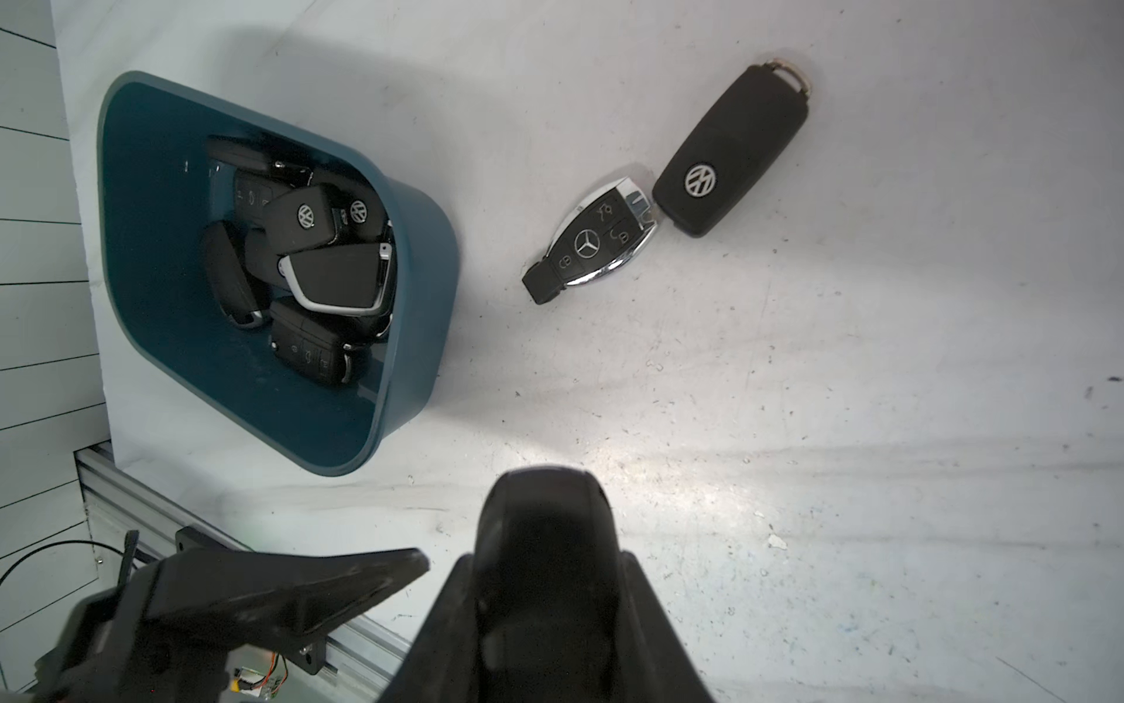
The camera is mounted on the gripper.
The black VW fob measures three centimetres across.
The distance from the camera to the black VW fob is seventeen centimetres.
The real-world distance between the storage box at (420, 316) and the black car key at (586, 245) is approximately nine centimetres.
